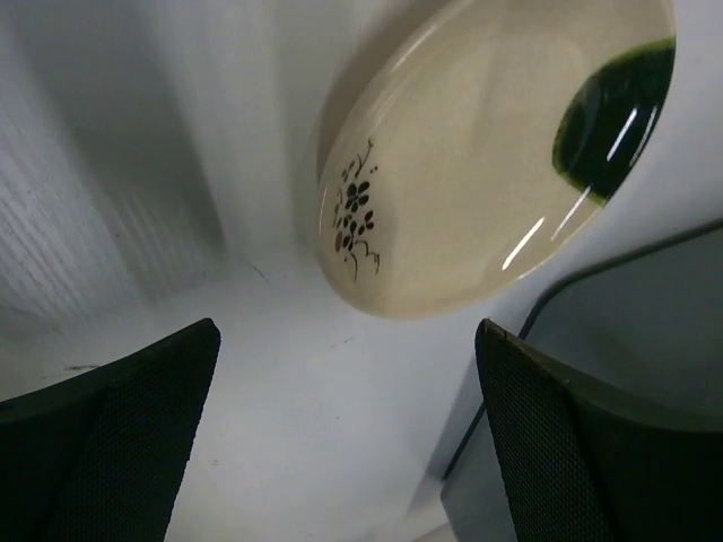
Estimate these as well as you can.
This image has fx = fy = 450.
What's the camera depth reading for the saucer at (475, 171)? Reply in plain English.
The camera's distance to the saucer at (475, 171) comes out to 18.0 centimeters.

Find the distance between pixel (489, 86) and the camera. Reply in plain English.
From the viewpoint of this photo, pixel (489, 86) is 15.2 centimeters away.

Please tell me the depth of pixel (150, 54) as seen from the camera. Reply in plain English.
The distance between the lens and pixel (150, 54) is 10.3 centimeters.

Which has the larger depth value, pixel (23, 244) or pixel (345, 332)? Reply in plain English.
Out of pixel (23, 244) and pixel (345, 332), the one further from the camera is pixel (345, 332).

